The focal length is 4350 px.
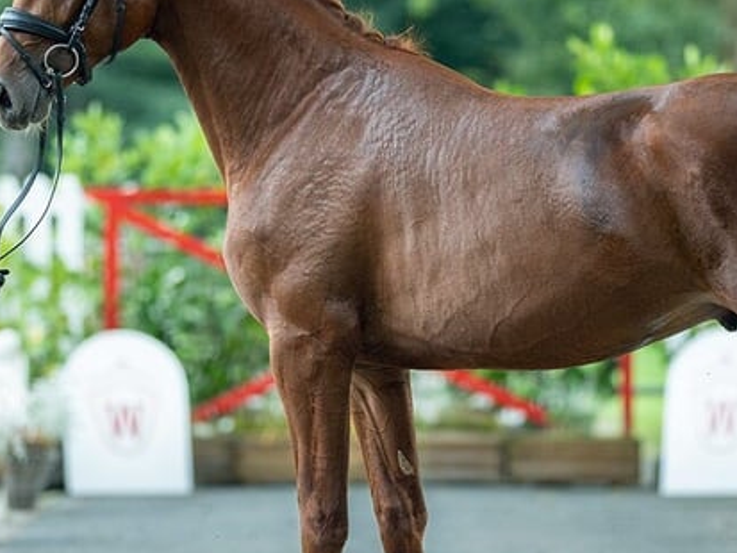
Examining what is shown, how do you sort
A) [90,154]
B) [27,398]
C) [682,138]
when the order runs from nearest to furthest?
[682,138]
[27,398]
[90,154]

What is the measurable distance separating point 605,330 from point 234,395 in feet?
55.1

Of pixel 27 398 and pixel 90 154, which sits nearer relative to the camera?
pixel 27 398

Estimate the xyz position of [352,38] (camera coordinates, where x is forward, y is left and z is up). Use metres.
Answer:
(13.49, 0.05, 0.74)

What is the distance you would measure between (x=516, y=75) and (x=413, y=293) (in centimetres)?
5889

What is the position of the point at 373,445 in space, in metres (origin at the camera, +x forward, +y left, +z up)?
(13.27, -0.02, -0.51)

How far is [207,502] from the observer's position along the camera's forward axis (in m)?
26.8

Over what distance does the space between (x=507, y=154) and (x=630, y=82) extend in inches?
682

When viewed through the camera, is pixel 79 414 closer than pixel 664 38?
Yes

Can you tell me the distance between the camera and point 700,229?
39.0 feet

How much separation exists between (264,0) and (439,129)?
38.9 inches

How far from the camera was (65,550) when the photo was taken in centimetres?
2232

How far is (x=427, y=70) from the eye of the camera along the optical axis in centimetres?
1322

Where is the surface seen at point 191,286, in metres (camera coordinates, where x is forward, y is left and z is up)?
(30.09, 1.22, -0.07)

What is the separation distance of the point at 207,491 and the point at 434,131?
51.1ft

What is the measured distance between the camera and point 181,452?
27880 mm

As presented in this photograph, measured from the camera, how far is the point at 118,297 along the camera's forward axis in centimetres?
2955

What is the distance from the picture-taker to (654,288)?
12095 mm

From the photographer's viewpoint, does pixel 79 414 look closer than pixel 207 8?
No

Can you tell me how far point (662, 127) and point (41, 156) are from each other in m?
2.34

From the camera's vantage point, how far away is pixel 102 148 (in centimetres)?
3184

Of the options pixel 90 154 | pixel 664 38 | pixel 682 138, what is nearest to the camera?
pixel 682 138

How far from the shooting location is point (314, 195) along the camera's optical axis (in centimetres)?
1275
